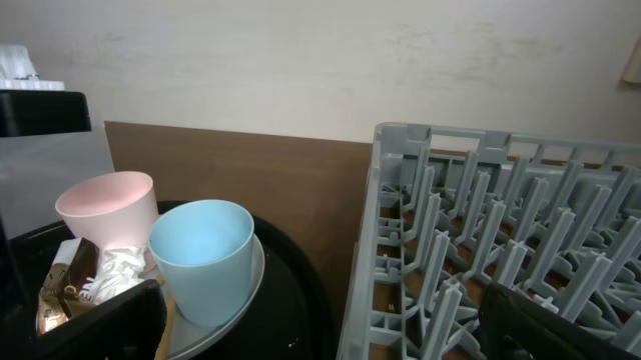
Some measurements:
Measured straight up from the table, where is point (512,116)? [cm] 7.1cm
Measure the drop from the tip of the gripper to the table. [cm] 17.3cm
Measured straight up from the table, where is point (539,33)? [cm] 20.1cm
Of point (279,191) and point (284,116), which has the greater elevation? point (284,116)
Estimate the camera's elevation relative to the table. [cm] 25.1cm
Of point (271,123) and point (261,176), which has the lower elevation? point (261,176)
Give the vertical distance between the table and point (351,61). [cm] 14.8cm
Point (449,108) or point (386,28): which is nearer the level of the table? point (449,108)
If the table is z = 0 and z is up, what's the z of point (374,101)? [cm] 8.1cm
